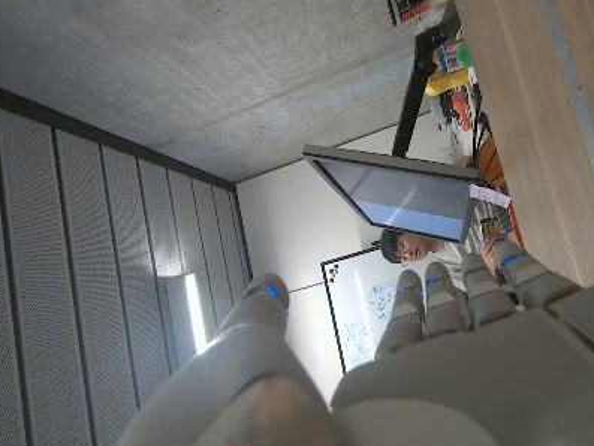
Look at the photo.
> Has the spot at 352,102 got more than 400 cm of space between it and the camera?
No.
